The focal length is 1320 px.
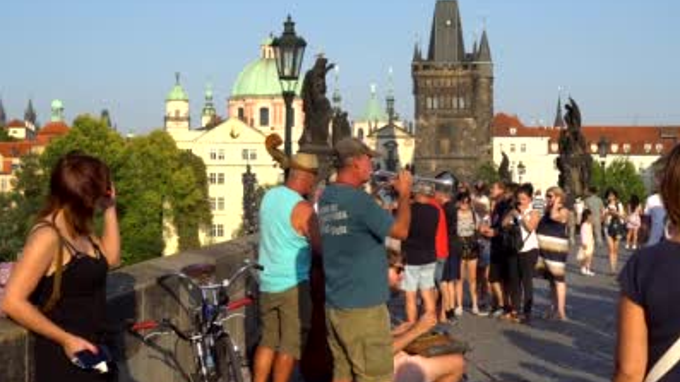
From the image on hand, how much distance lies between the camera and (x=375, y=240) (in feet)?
21.2

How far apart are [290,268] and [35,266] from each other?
11.1ft

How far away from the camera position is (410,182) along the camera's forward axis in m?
6.38

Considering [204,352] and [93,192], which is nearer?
[93,192]

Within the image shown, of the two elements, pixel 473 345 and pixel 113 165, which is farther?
pixel 113 165

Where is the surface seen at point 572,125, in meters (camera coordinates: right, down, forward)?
(6.11, -1.71, 34.49)

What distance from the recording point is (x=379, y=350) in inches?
258

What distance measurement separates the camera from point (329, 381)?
7481 mm

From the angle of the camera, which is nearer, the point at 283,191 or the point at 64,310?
the point at 64,310

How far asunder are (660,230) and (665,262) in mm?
9290

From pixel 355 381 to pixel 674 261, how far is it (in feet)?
11.1

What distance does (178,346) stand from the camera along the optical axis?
726 cm

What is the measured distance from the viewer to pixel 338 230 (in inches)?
253

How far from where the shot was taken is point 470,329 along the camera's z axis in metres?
13.7

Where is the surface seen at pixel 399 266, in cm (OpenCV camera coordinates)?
(58, 73, 1279)

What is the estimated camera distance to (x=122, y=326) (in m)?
5.84

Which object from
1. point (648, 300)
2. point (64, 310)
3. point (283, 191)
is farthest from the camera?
point (283, 191)

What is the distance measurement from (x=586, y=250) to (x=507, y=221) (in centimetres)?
759

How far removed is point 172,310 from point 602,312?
30.2 feet

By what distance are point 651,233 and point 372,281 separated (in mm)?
6744

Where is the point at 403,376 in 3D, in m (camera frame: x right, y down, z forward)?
(0.36, 1.06, 7.56)

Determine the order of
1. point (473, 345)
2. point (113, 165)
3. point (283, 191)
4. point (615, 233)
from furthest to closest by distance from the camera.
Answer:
1. point (113, 165)
2. point (615, 233)
3. point (473, 345)
4. point (283, 191)

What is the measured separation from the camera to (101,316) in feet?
15.6
